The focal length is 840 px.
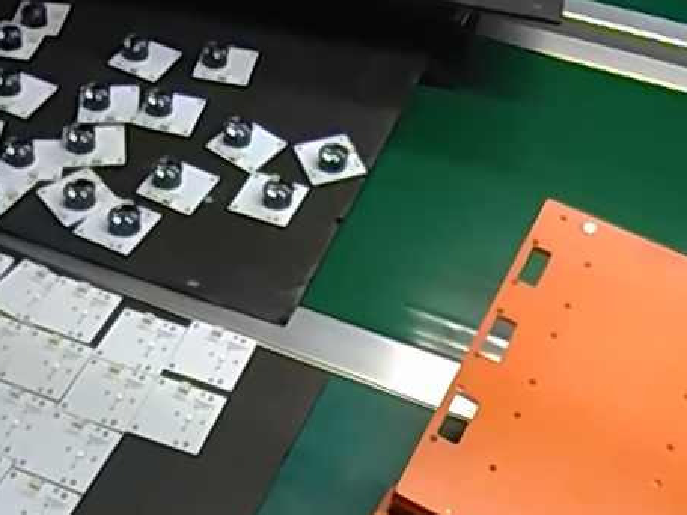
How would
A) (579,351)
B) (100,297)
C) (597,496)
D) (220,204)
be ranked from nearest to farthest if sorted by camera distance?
(597,496) → (579,351) → (100,297) → (220,204)

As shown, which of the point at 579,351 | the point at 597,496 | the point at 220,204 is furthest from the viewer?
the point at 220,204

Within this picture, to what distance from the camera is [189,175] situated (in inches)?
25.30

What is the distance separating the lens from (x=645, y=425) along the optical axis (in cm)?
46.1

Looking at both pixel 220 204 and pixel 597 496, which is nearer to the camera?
pixel 597 496

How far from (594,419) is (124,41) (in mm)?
498

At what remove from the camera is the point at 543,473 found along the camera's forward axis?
0.439 metres

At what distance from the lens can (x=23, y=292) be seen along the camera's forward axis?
0.565 metres

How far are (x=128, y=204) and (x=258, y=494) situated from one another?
249mm

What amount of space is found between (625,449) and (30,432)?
0.341m

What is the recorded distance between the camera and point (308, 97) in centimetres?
71.9

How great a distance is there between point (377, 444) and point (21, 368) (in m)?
0.229

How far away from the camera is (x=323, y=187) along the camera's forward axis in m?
0.654

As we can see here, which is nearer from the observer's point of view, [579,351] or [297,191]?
[579,351]

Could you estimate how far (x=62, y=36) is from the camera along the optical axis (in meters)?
0.749

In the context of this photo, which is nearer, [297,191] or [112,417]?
[112,417]

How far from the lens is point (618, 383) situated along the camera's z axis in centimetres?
47.7

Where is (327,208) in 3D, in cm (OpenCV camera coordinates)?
(-1.2, -3.5, 63.7)

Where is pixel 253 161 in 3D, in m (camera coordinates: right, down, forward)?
(-0.071, -0.073, 0.666)

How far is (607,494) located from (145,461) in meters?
0.258

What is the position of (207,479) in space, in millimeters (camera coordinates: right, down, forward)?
(-79, 130, 478)

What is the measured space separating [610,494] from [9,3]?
636 millimetres

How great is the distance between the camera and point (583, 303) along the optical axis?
1.667 feet
